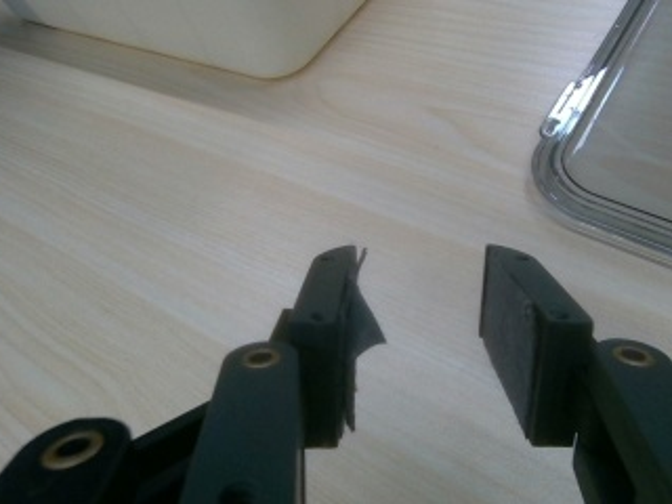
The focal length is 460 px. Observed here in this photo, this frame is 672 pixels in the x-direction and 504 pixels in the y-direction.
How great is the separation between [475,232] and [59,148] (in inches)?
9.55

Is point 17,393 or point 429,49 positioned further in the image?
point 429,49

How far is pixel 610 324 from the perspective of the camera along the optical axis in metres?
0.150

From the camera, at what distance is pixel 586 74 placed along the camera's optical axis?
21.5 cm

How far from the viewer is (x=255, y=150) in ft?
0.789

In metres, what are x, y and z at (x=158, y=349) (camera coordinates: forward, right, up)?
(0.190, -0.070, -0.039)

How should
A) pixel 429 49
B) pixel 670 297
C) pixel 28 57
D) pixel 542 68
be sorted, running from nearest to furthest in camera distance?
pixel 670 297 < pixel 542 68 < pixel 429 49 < pixel 28 57

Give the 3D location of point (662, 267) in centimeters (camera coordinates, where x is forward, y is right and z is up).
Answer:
(15.5, 11.9, -0.6)

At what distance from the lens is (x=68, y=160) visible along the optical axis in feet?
0.890

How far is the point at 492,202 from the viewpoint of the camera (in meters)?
0.188

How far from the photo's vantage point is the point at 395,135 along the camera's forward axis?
0.223 metres

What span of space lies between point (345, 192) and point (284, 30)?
100mm

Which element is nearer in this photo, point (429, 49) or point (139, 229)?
point (139, 229)

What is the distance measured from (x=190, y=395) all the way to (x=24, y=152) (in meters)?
0.202

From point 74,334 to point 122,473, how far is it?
0.170 metres

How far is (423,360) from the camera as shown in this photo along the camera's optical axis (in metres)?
0.160

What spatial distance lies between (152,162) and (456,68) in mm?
171

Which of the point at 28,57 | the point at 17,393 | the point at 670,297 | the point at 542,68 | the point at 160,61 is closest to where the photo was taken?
the point at 670,297

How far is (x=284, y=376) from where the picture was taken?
65mm

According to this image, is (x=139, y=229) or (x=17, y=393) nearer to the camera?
(x=17, y=393)

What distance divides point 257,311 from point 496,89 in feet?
0.524

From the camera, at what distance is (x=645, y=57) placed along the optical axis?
0.211 meters

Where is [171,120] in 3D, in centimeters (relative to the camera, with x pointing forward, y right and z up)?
(27.0, -9.3, 7.5)
